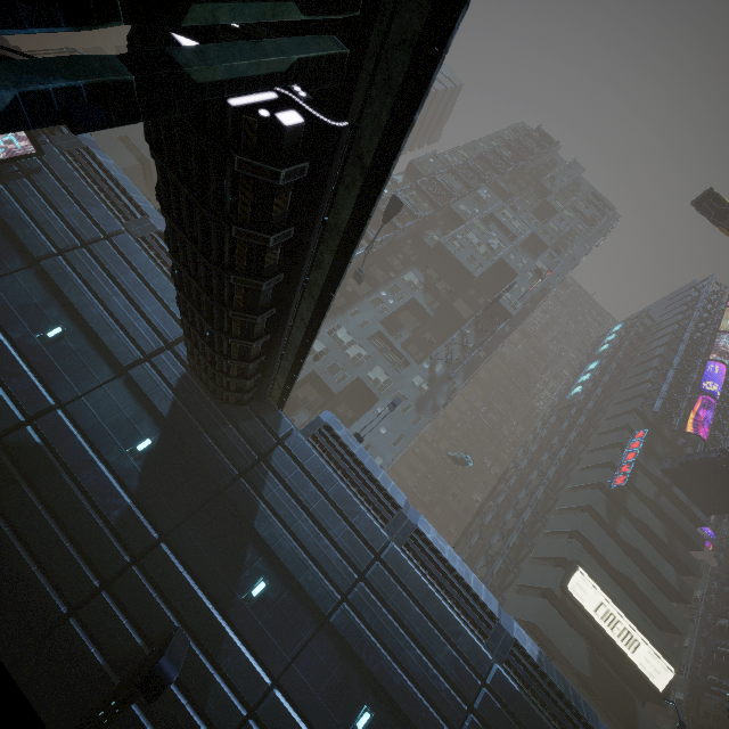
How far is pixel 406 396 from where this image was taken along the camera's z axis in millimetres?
34750

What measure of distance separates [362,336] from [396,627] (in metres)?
25.7

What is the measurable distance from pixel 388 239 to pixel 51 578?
126 feet

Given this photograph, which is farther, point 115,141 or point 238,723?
point 115,141

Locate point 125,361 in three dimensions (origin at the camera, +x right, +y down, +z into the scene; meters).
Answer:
(-9.36, -0.11, 14.30)

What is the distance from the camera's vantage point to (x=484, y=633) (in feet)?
49.7

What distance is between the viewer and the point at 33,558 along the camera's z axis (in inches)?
442

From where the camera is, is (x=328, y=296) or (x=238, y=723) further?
(x=238, y=723)

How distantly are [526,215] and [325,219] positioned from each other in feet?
180

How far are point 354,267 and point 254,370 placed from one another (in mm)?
28113

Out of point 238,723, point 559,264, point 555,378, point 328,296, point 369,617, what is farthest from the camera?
point 555,378

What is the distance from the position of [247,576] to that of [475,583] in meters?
9.76

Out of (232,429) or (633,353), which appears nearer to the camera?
(232,429)

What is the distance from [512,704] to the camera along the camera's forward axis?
13758 mm

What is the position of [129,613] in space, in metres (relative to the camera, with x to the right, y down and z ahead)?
(-7.30, 7.72, 11.31)

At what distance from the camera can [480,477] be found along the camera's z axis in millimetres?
61719

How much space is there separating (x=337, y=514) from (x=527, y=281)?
39031mm

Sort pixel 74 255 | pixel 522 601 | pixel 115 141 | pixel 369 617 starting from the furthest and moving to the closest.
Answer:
1. pixel 115 141
2. pixel 522 601
3. pixel 74 255
4. pixel 369 617

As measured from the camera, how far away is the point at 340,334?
1390 inches

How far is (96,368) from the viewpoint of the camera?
1405 centimetres

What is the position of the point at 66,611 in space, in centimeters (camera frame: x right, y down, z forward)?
(-891, 737, 1090)

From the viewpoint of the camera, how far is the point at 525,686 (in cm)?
1480

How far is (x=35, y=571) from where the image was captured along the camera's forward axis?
36.1 ft
